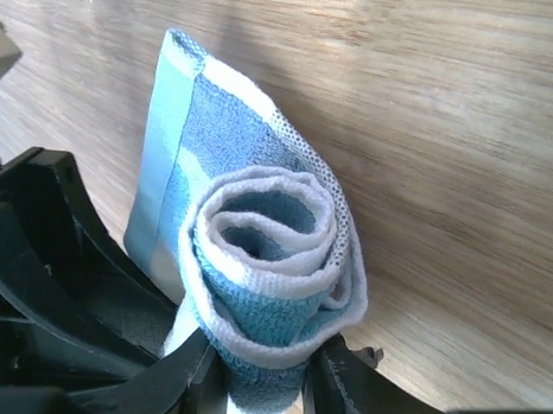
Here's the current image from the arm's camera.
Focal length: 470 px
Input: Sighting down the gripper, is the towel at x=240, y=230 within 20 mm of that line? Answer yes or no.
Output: No
